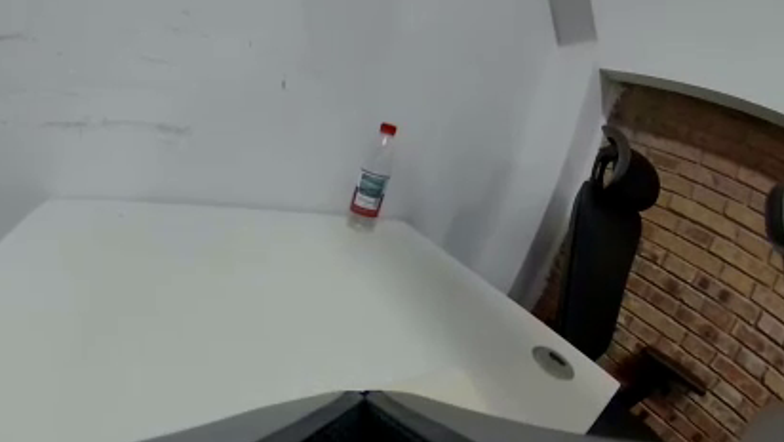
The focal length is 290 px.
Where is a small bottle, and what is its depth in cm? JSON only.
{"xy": [372, 183], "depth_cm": 58.8}
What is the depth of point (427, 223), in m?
0.874
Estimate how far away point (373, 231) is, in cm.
66.3
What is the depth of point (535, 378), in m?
0.317
